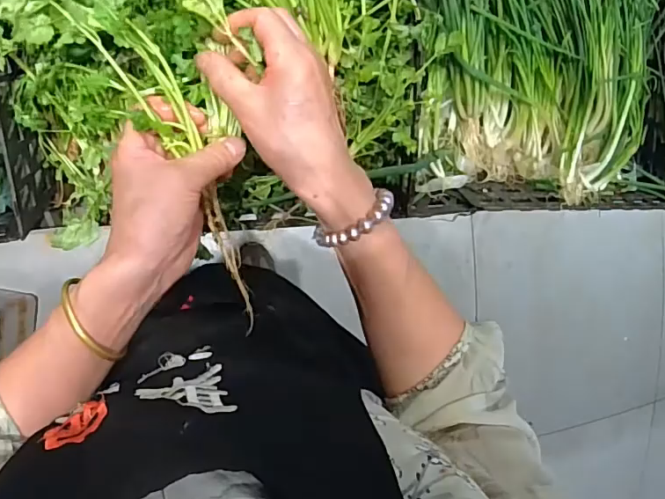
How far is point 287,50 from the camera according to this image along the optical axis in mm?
310

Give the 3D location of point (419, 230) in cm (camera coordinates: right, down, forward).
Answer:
(24.5, -5.2, 149.0)

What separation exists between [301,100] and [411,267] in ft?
0.408

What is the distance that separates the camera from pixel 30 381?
0.296 m

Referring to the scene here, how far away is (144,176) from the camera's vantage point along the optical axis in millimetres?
318

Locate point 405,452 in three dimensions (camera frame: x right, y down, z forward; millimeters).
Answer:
(40, 95, 249)

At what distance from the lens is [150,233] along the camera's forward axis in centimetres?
31.0

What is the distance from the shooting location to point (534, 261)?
1.343 meters

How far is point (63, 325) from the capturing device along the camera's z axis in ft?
1.005

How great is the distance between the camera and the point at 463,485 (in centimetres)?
22.4

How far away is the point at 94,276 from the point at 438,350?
22.8 centimetres

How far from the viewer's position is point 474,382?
0.355 metres

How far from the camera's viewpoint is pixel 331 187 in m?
0.330

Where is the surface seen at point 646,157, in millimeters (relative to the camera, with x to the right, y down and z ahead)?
(442, -123, 644)
